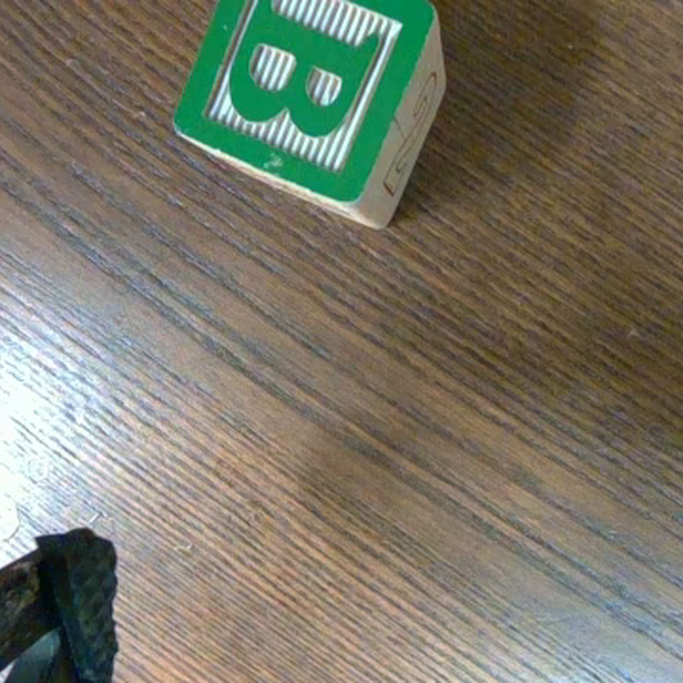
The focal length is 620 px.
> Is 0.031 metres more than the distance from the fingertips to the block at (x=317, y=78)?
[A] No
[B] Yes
A
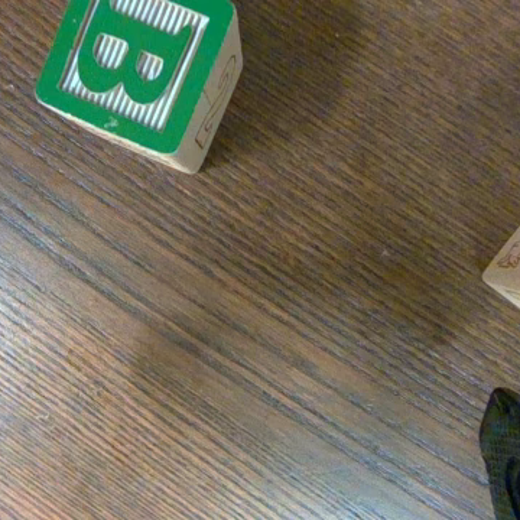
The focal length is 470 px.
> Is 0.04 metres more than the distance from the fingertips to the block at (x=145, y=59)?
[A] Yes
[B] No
B
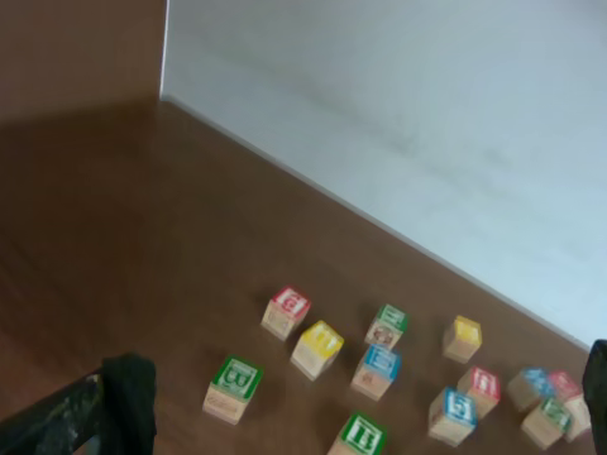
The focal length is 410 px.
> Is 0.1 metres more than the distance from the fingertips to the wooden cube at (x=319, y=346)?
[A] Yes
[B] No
B
